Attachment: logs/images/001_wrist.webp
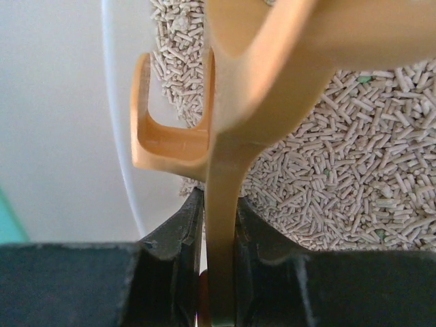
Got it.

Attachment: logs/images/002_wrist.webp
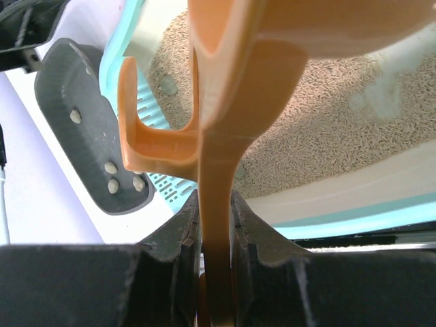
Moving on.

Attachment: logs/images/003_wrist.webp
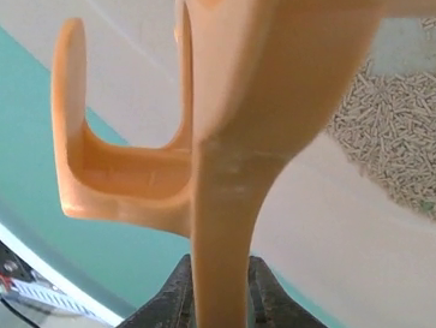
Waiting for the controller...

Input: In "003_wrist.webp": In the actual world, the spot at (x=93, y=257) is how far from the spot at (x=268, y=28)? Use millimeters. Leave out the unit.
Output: 130
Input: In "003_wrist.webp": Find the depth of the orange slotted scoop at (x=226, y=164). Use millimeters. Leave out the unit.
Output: 78
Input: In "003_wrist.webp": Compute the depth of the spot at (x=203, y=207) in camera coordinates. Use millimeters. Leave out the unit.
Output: 83
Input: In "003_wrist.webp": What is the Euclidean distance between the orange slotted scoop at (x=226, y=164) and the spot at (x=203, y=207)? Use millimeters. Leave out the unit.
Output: 10
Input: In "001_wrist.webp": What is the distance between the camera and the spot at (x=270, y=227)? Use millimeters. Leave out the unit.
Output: 92
